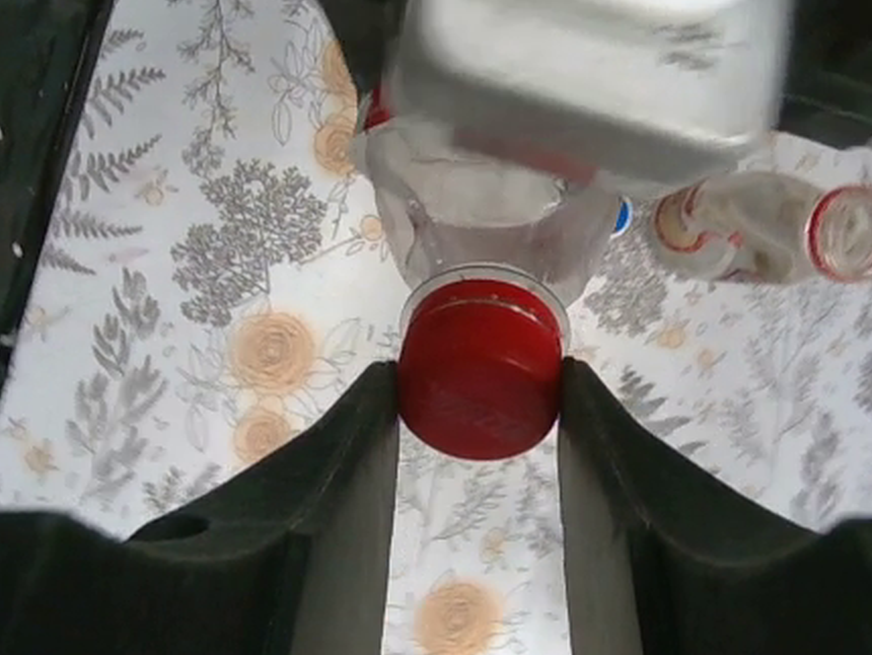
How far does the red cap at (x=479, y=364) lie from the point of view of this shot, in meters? 0.134 meters.
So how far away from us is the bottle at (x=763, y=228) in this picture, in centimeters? 36.1 centimeters.
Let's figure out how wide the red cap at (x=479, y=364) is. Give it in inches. 1.1 inches.
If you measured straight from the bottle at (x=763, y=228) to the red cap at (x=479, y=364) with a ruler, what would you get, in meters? 0.262 meters.
